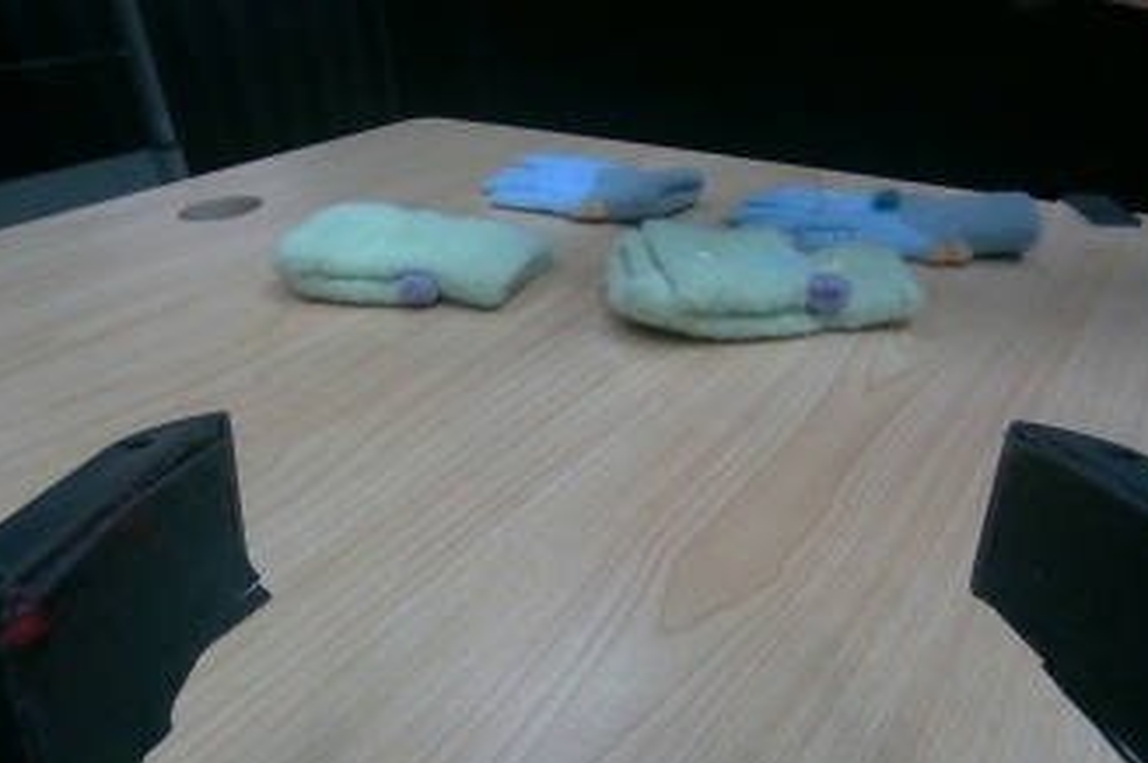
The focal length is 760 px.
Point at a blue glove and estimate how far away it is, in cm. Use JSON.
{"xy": [579, 187], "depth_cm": 42.5}
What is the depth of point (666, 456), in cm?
22.5
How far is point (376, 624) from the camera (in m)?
0.175
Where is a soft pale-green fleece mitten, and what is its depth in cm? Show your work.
Pixel: (376, 253)
Opposite edges: (278, 248), (551, 263)
Size in pixels = sqrt((551 - 278)^2 + (263 - 248)^2) = 273 px
True size ≈ 11.9 cm
Distance = focal length * true size / size in pixels = 760 * 11.9 / 273 = 33.1 cm
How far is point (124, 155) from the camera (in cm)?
153.0
